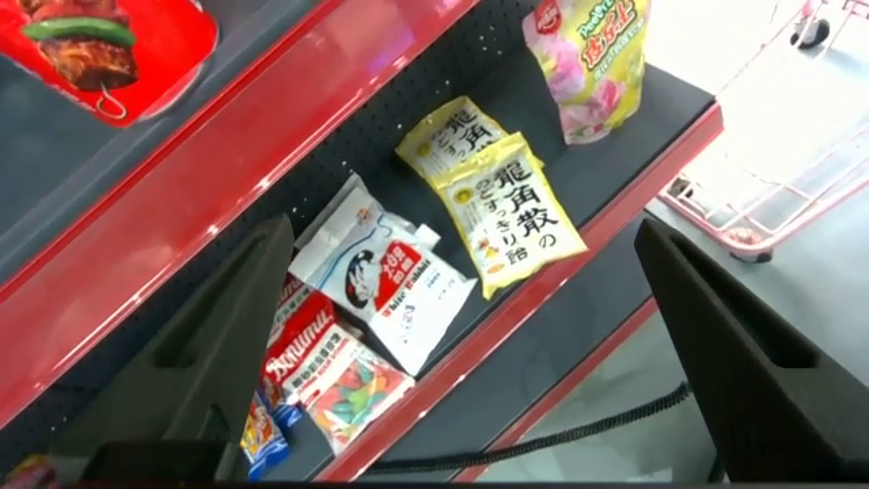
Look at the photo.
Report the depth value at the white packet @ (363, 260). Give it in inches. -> Approximately 22.3in
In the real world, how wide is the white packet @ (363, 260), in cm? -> Approximately 12.1cm
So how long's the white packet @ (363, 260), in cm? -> Approximately 21.0cm
